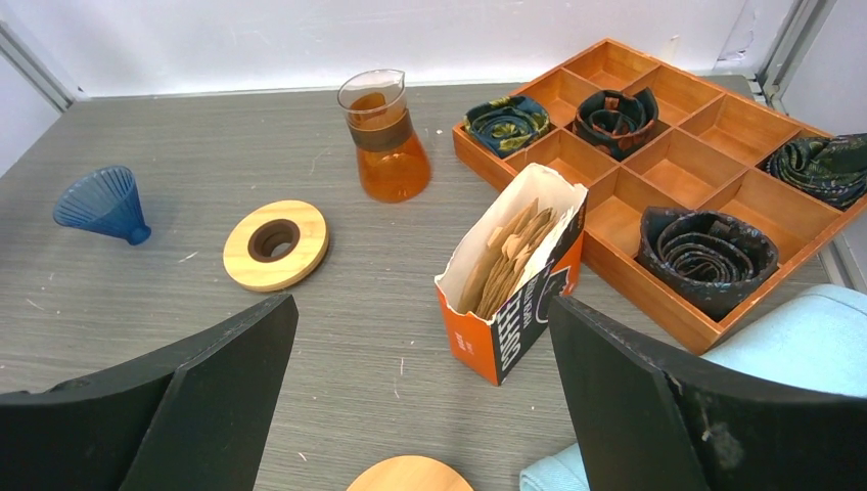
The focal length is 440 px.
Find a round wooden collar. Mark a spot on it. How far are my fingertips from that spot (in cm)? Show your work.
Where the fingertips would meet: at (419, 305), depth ≈ 14.9 cm
Round wooden collar: at (287, 224), depth ≈ 50.6 cm
Ahead = object depth - fingertip depth = 50.6 - 14.9 = 35.7 cm
Right of the fingertips ≈ -15.8 cm
Down from the fingertips ≈ -4.9 cm
Distance = sqrt(ahead^2 + right^2 + down^2) = sqrt(35.7^2 + (-15.8)^2 + (-4.9)^2) = 39.3 cm
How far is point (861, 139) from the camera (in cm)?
38.1
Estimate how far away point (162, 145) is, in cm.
68.6
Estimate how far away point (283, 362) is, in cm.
14.0
